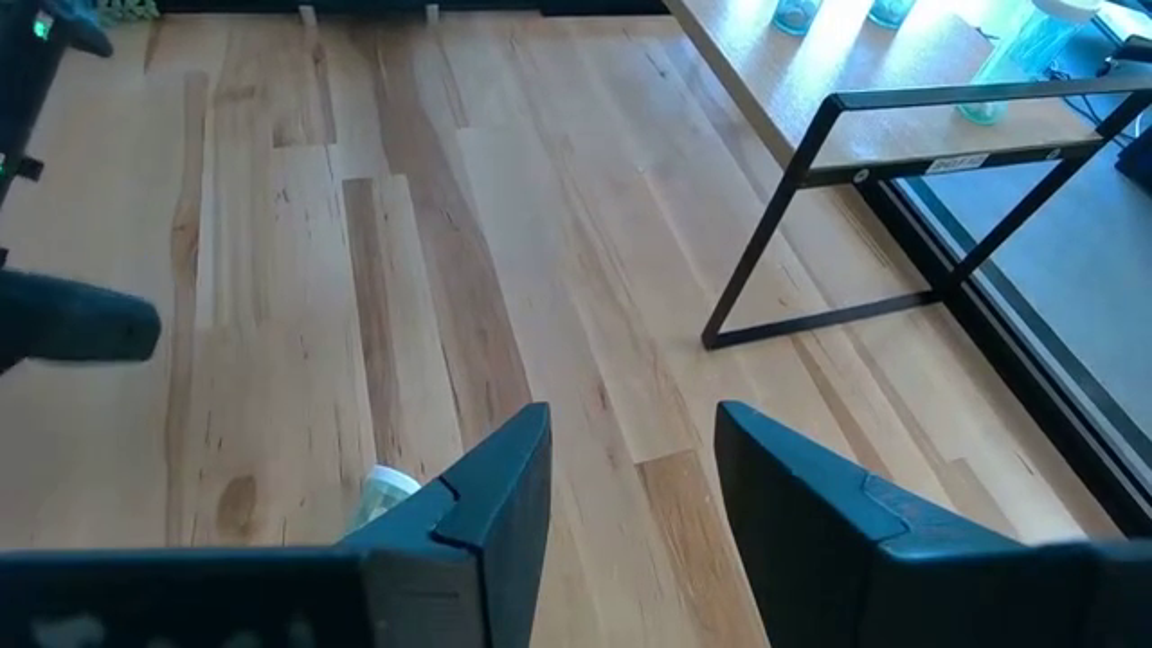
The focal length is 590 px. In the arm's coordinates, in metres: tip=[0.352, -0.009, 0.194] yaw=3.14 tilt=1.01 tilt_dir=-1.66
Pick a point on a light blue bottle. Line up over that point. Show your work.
Light blue bottle: pixel (1026, 53)
Going straight down, the gripper lands at: (552, 626)
Error right in the picture ≈ 0.202 m
Error up in the picture ≈ 0.218 m
Picture right, in the arm's axes = (cos(yaw), sin(yaw)) = (cos(3.14), sin(3.14)) = (-1.000, 0.002)
Picture up, in the arm's axes = (-sin(yaw), cos(yaw)) = (-0.002, -1.000)
Move = error right * picture right + error up * picture up = 0.202 * (-1.000, 0.002) + 0.218 * (-0.002, -1.000) = (-0.202, -0.218) m
Target = tip + move = (0.352, -0.009) + (-0.202, -0.218) = (0.150, -0.227) m
Distance to move = sqrt((-0.202)^2 + (-0.218)^2) = 0.297 m
Lined up before moving (within 0.02 m)? 0.297 >= 0.02, so no
